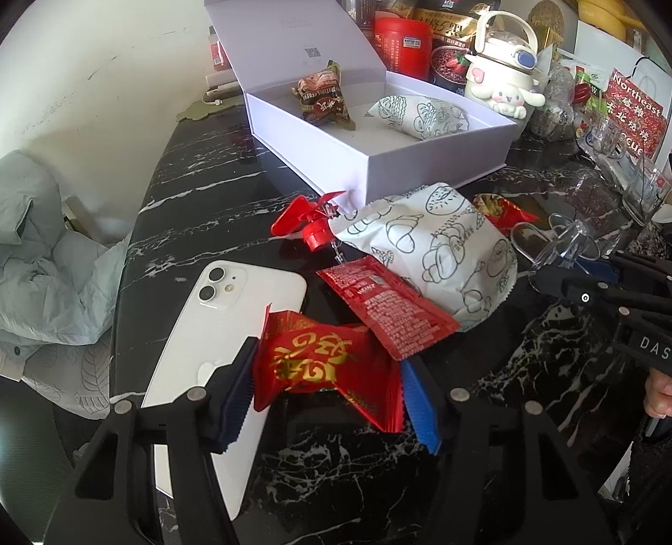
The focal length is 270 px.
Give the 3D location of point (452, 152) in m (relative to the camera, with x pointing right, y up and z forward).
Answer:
(0.091, 0.093, 0.177)

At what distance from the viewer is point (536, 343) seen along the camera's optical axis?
13.0cm

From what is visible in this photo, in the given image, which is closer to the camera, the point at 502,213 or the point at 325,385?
the point at 325,385

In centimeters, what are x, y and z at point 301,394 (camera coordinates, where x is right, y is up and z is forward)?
(-1.7, -6.0, 12.1)

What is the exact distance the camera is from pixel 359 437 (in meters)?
0.108

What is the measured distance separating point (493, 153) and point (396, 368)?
23.9cm

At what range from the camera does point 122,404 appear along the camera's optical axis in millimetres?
57

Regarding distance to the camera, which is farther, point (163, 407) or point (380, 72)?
point (380, 72)

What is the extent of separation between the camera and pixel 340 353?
0.317 feet

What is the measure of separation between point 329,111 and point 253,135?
0.328ft

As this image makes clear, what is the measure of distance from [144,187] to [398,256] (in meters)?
0.718

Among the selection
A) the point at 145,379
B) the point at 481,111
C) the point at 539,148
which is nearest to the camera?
the point at 145,379

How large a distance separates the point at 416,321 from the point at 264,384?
0.223 feet

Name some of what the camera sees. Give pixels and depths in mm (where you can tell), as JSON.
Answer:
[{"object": "grey jacket", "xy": [43, 253]}, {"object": "red toy fan", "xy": [311, 218], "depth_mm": 157}, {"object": "red snack packet", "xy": [311, 357], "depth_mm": 95}, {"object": "white phone", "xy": [225, 322], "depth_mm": 135}, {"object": "bigger doodle-printed packet", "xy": [437, 253], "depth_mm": 115}, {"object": "flat red sachet", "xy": [385, 309], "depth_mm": 118}]

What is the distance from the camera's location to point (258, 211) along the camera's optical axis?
0.660 ft

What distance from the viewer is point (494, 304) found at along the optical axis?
126mm

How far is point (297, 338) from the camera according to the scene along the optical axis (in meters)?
0.103

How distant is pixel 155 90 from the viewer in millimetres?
378
